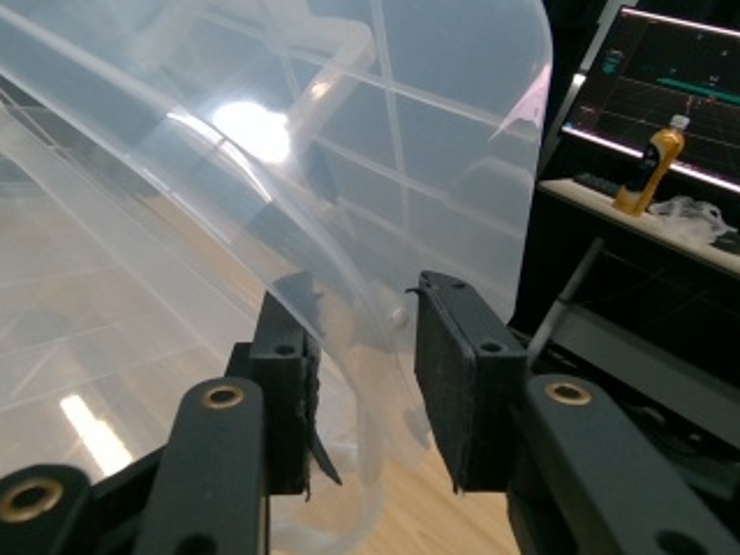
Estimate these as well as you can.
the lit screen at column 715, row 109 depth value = 1.34 m.
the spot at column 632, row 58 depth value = 1.40 m.
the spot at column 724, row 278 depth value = 0.93 m.
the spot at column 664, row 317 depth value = 1.71 m.
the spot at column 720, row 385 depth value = 1.46 m.
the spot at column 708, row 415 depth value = 1.48 m.
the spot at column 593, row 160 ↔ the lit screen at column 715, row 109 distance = 0.30 m.
